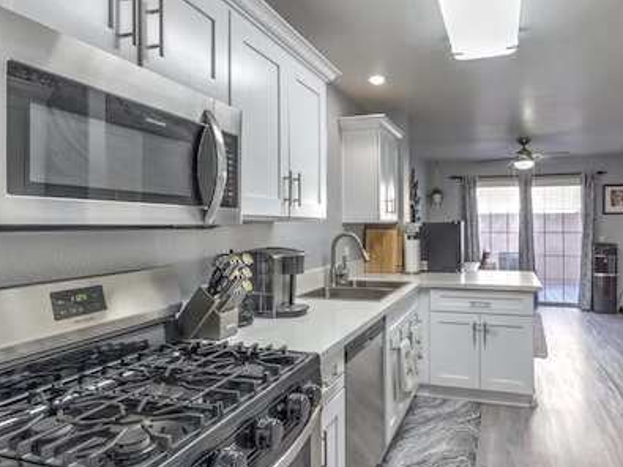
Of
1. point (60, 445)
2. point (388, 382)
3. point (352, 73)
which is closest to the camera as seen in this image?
point (60, 445)

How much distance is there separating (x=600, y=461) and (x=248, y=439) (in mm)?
2256

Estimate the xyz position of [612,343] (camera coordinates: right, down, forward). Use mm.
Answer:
(3407, 1241, 4523)

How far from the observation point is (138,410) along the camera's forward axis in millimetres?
1071

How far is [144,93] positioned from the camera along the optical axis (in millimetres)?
1180

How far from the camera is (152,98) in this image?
1.20 m

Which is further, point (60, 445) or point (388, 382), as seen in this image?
point (388, 382)

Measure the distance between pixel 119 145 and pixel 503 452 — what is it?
255 centimetres

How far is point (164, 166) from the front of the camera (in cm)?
126

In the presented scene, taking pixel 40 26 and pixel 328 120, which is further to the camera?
pixel 328 120

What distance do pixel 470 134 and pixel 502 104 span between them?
1.39 m

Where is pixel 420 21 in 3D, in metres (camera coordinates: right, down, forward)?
(0.57, -1.10, 2.13)

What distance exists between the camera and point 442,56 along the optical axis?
2.59 meters

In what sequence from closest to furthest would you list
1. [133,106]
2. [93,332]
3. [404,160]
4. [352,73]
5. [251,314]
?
[133,106], [93,332], [251,314], [352,73], [404,160]

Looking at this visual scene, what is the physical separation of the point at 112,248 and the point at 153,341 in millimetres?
336

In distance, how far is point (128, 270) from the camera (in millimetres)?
1597

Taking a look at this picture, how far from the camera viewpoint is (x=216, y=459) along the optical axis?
0.95 meters

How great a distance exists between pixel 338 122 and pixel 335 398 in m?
2.24

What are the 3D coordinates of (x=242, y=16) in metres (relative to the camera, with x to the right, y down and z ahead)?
(-0.25, -0.82, 1.66)

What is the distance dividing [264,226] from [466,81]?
189cm

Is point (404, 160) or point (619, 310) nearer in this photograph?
point (404, 160)

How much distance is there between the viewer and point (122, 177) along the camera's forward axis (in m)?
1.15

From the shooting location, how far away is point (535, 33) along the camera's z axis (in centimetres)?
220
